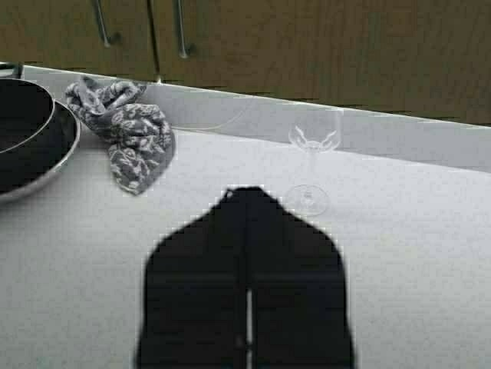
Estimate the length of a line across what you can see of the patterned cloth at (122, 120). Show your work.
Real size ≈ 17.7 cm
Edge pixels: (99, 84), (157, 175)
Apparent size = √((157 - 99)² + (175 - 84)²) = 108 px
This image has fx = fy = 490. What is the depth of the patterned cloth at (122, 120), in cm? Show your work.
Distance = focal length × real size / apparent size = 490 × 17.7 / 108 = 80.3 cm
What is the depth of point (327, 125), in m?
0.809
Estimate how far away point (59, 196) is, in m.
0.777
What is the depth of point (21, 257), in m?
0.689
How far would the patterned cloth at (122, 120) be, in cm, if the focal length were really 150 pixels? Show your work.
Distance = focal length × real size / apparent size = 150 × 17.7 / 108 = 24.6 cm
